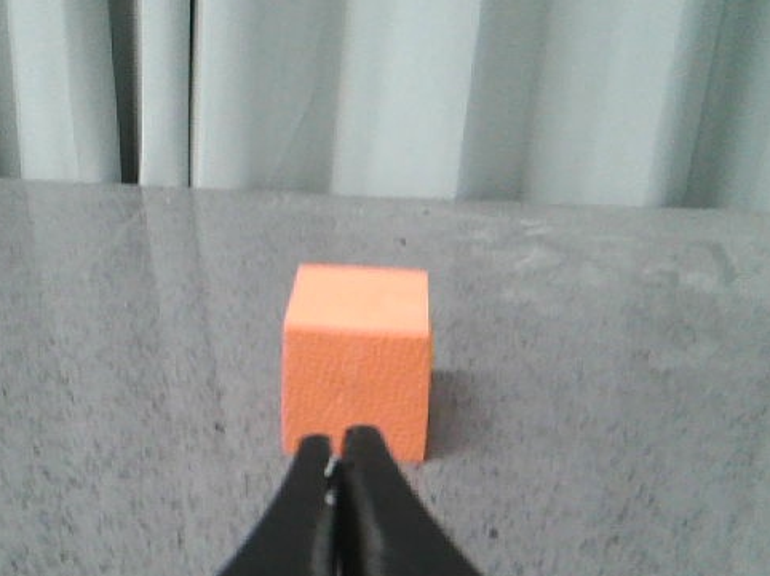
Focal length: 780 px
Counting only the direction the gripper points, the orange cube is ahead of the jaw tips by 18.5 cm.
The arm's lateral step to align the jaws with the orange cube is 0.4 cm to the right.
